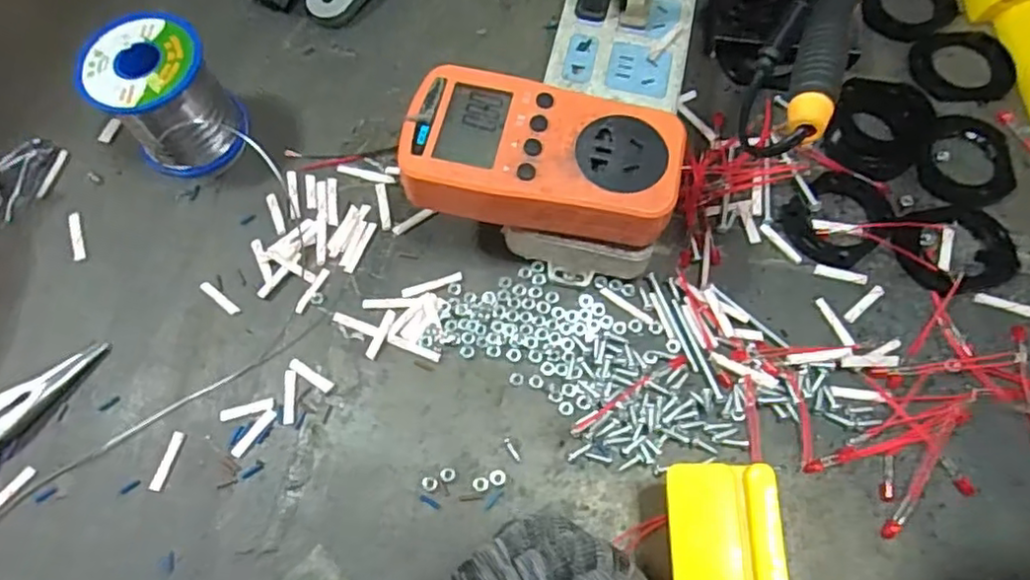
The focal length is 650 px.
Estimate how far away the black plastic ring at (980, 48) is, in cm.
39.5
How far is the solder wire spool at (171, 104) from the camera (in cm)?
37.2
